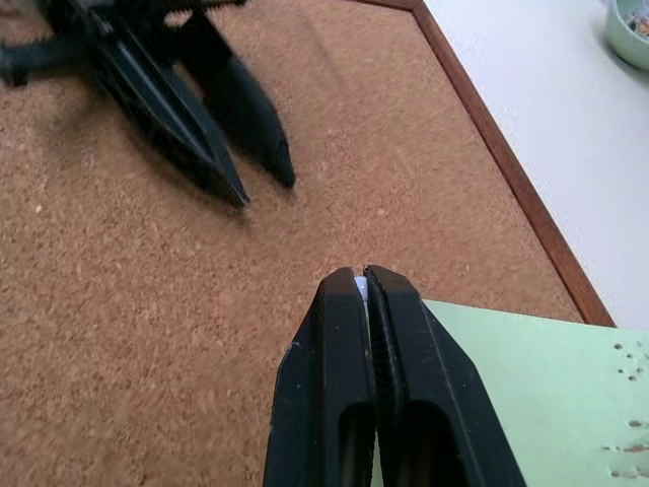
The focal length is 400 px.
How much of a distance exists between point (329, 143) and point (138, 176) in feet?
0.306

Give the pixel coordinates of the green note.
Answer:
(527, 386)

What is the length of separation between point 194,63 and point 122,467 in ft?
0.549

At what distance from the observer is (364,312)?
7.6 cm

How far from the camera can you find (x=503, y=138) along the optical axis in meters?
0.261

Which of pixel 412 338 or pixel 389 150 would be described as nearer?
pixel 412 338

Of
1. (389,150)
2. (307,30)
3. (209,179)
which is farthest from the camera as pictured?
(307,30)

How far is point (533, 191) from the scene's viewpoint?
242 mm

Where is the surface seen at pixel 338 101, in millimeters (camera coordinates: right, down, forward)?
(11, -80, 225)

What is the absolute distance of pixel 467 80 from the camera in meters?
0.284

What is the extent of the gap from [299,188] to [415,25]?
201mm

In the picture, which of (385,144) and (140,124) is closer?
(140,124)

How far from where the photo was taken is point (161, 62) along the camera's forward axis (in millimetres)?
164

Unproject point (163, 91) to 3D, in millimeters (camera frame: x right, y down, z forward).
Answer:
(-62, -61, 158)

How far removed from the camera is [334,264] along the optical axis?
0.170 meters

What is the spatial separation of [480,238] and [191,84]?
165 mm

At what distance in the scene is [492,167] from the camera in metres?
0.244

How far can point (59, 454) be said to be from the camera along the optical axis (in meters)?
0.109
